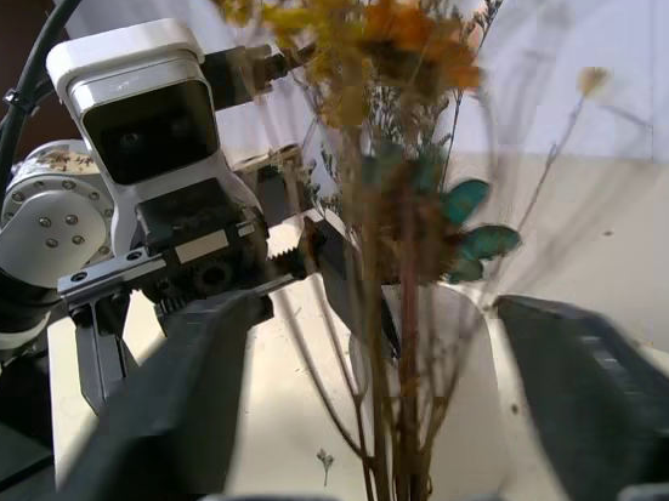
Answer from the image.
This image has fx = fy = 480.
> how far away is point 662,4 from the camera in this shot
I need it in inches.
22 inches
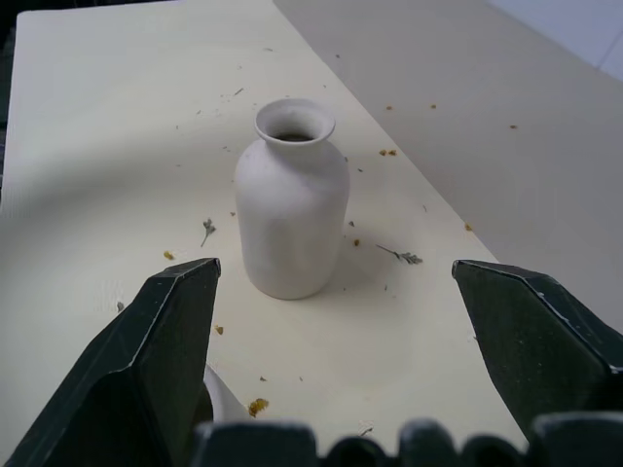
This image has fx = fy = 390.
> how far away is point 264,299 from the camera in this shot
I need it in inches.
12 inches
